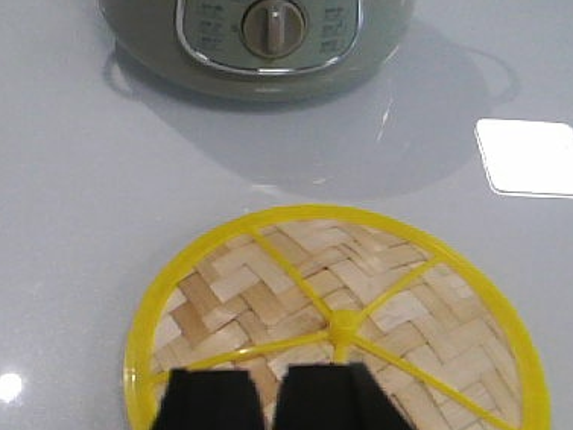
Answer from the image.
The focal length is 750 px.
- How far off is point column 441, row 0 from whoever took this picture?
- around 68.3 cm
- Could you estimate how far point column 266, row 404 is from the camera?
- around 35.2 cm
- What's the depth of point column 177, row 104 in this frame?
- around 54.9 cm
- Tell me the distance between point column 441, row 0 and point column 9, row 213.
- around 42.8 cm
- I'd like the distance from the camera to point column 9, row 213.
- around 46.1 cm
